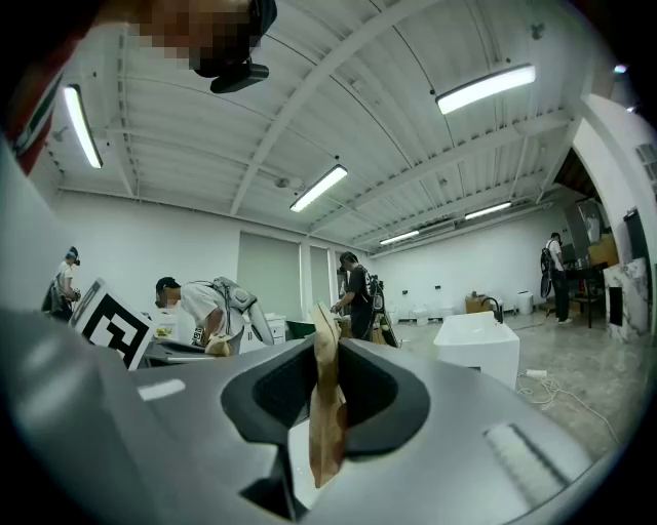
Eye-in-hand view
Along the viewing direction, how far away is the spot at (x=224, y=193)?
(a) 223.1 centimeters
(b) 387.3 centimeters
(a) 223.1 centimeters
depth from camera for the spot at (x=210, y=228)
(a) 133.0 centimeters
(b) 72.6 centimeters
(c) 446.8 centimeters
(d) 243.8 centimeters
(d) 243.8 centimeters
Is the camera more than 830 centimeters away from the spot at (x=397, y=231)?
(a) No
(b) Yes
(a) No
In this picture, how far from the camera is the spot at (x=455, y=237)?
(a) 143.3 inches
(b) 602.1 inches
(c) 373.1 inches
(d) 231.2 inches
(a) 143.3 inches
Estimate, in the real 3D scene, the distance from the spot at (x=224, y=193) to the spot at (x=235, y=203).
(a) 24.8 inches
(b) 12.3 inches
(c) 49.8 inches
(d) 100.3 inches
(b) 12.3 inches
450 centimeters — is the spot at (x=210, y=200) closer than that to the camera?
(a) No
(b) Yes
(b) Yes
